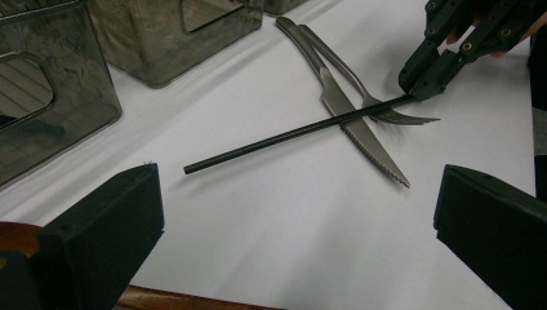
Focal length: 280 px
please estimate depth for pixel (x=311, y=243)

0.15 m

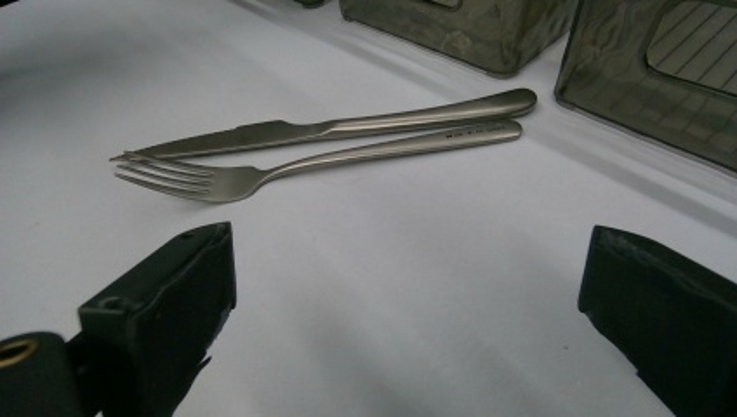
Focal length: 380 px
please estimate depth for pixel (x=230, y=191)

0.19 m

